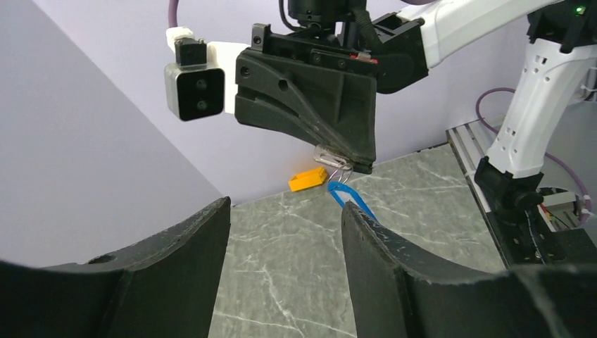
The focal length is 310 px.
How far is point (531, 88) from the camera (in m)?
0.403
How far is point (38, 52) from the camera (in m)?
0.611
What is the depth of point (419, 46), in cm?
30.3
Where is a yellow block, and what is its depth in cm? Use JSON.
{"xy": [310, 179], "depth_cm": 87.7}
